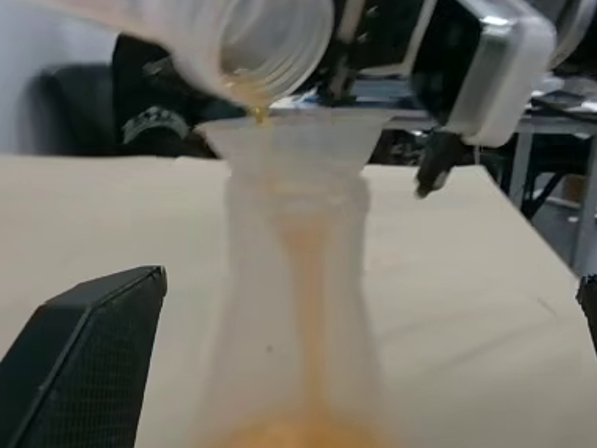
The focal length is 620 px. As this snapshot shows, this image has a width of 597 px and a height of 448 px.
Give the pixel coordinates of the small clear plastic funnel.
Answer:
(288, 147)

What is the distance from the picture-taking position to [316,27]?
18.9 centimetres

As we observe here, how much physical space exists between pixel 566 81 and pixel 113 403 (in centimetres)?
31.9

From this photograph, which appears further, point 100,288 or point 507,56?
point 507,56

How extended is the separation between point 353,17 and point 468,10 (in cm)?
3.6

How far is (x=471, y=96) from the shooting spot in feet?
0.655

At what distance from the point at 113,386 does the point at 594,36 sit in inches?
11.91

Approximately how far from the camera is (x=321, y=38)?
0.631 ft

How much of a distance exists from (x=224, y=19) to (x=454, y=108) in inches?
3.12

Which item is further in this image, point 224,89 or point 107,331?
point 224,89

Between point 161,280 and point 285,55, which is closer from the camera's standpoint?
point 161,280

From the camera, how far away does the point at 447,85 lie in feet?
0.681

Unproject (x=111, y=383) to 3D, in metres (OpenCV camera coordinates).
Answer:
(-0.023, 0.020, 0.076)

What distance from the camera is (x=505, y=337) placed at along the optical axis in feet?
1.210

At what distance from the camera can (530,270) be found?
48.2cm

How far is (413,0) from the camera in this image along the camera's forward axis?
0.200 m

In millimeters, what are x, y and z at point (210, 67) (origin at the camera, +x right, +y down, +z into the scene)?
(-26, -46, 187)

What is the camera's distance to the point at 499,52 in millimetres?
190
